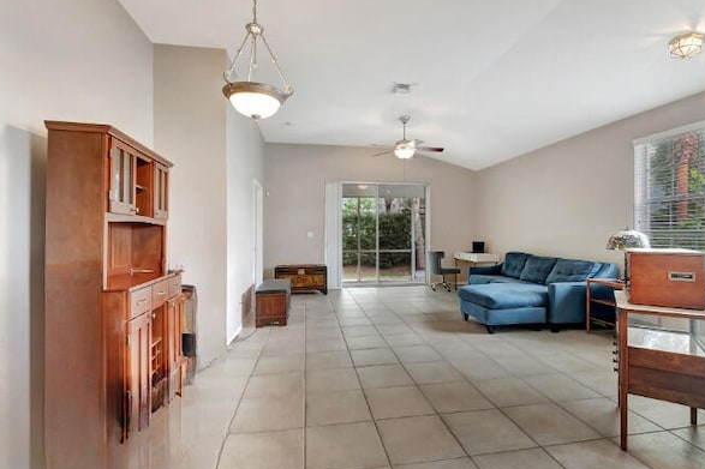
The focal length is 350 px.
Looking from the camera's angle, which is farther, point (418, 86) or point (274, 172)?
point (274, 172)

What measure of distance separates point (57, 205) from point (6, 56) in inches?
28.5

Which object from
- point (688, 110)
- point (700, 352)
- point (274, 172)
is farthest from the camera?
point (274, 172)

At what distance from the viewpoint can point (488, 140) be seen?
6.50 m

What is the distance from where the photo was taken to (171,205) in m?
3.56

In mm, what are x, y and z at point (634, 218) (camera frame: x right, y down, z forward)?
(3723, -208, 4443)

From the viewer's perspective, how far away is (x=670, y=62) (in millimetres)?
3290

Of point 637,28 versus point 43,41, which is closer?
point 43,41

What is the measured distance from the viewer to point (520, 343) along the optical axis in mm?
4041

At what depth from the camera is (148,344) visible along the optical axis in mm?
2206

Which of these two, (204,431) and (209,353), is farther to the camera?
(209,353)

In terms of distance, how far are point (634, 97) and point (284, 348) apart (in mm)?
5099

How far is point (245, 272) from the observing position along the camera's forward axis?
5379 millimetres

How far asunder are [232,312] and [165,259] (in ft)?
5.52

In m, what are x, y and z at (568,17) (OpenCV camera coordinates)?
(1.89, -1.90, 2.95)

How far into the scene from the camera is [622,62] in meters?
3.43

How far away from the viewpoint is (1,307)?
5.64 feet

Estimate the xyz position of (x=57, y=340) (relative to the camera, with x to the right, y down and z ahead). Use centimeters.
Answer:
(-153, 55, 187)

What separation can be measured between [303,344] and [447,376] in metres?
1.73

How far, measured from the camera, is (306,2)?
2.85 metres

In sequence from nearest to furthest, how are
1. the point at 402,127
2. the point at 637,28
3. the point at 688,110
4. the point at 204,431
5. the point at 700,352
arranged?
the point at 700,352 → the point at 204,431 → the point at 637,28 → the point at 688,110 → the point at 402,127

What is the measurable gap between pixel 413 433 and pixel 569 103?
4.51m

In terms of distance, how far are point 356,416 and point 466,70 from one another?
384 cm
